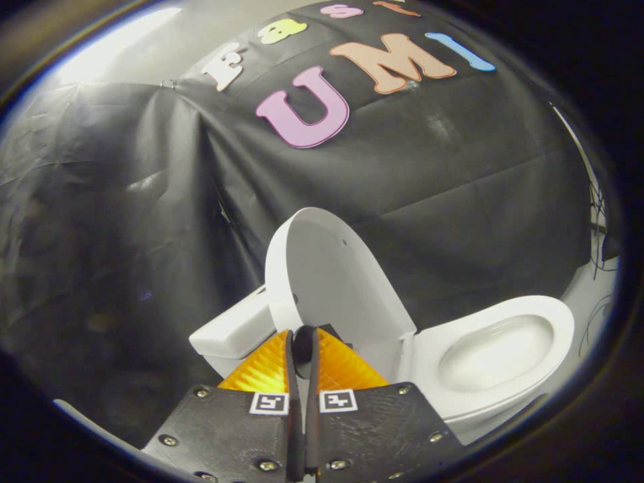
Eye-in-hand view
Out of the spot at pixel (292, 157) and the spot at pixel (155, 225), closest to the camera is the spot at pixel (155, 225).
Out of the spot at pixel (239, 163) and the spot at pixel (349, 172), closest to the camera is the spot at pixel (349, 172).
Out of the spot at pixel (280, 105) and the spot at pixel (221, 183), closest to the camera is the spot at pixel (280, 105).
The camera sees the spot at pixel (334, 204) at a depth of 31.9 in.
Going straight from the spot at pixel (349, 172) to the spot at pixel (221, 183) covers 21.7 in.
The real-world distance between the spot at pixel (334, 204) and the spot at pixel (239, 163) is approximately 18.9 in.
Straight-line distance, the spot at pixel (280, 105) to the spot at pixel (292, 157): 11.2 in.
